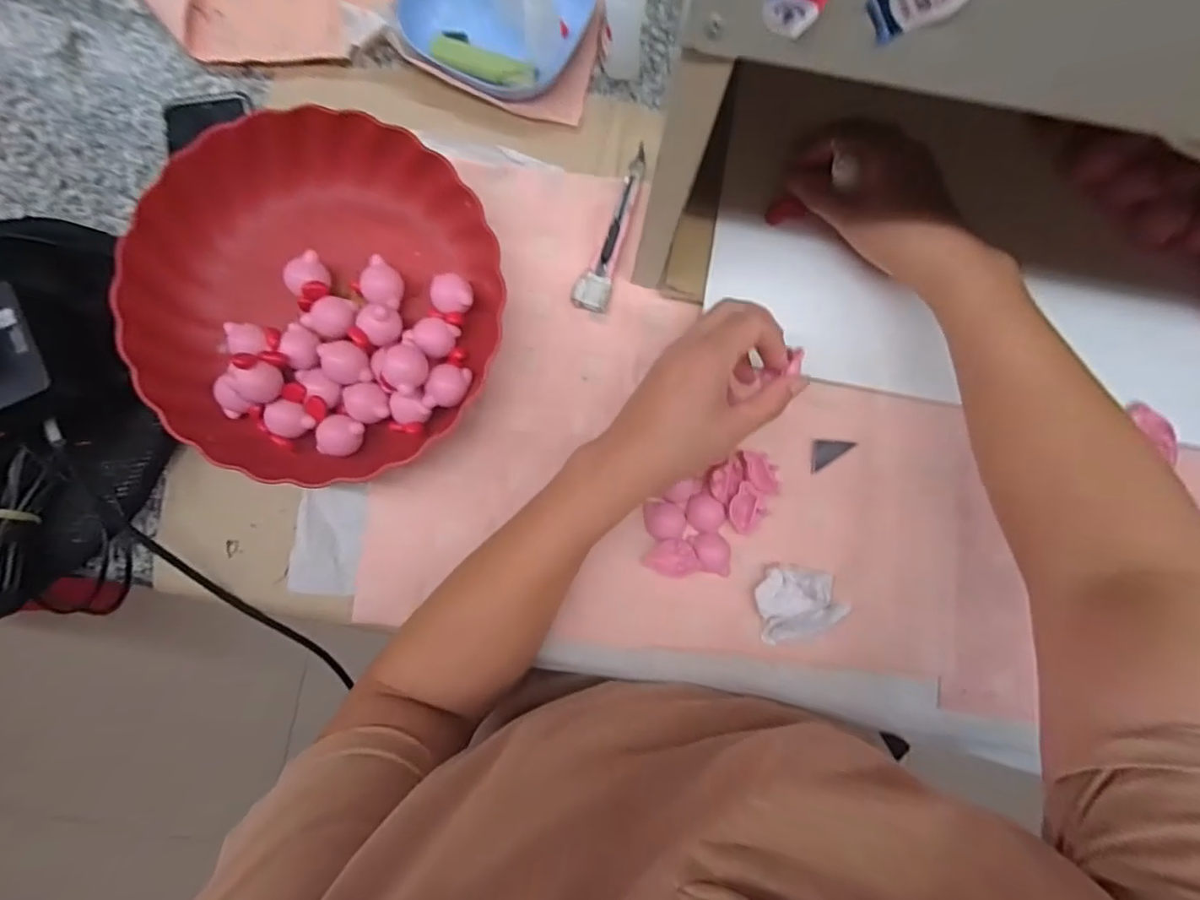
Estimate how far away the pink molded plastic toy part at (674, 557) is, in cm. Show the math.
Endpoints: (642, 560), (698, 560)
Actual span ≈ 4.0 cm
Span in the image = 698 − 642 = 56 px
Focal length ≈ 540 px
Depth = focal length × actual span / span in the image = 540 × 4.0 / 56 = 38.6 cm
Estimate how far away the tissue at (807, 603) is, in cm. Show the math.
Endpoints: (755, 606), (849, 606)
Actual span ≈ 6.6 cm
Span in the image = 849 − 755 = 94 px
Depth = focal length × actual span / span in the image = 540 × 6.6 / 94 = 37.9 cm
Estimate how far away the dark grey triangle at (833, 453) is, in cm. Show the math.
Endpoints: (810, 471), (855, 442)
Actual span ≈ 3.9 cm
Span in the image = √((855 − 810)² + (471 − 442)²) = 54 px
Depth = focal length × actual span / span in the image = 540 × 3.9 / 54 = 39.0 cm
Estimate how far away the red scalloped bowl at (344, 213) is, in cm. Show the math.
Endpoints: (112, 296), (506, 296)
Actual span ≈ 27.2 cm
Span in the image = 506 − 112 = 394 px
Depth = focal length × actual span / span in the image = 540 × 27.2 / 394 = 37.3 cm
